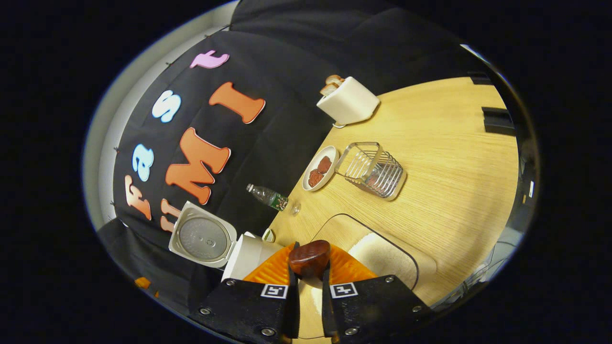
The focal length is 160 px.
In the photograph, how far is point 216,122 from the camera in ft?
2.08

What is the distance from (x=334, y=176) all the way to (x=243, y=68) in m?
0.82

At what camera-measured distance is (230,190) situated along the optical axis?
735 millimetres

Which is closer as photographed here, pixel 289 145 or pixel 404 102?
pixel 404 102

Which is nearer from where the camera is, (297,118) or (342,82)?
(342,82)

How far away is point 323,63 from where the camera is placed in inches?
27.46

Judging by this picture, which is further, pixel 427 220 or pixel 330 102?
pixel 330 102

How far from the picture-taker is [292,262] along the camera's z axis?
84 millimetres

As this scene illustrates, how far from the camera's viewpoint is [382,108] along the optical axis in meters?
0.46

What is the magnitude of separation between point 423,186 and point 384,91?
2.690 ft

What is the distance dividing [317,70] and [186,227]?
1.08 m

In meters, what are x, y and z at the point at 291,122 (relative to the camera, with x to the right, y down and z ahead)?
(-0.085, -0.316, 0.755)

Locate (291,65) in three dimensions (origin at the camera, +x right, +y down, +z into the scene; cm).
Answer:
(-9.4, -71.5, 65.7)

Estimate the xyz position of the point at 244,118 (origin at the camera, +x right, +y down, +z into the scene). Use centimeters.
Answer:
(-32.1, -32.6, 67.7)

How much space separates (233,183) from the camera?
28.79 inches

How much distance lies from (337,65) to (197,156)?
986 millimetres

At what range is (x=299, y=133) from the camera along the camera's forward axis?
78.1cm

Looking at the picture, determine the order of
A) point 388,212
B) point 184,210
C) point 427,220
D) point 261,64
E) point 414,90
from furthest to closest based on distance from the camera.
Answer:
point 261,64 → point 184,210 → point 414,90 → point 388,212 → point 427,220

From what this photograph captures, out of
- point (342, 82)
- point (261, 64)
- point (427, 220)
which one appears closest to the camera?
point (427, 220)

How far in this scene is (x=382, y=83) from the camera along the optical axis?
0.67 metres

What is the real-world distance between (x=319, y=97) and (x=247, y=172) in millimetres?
607

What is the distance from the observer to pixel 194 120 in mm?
587

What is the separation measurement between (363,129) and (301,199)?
1.366 feet
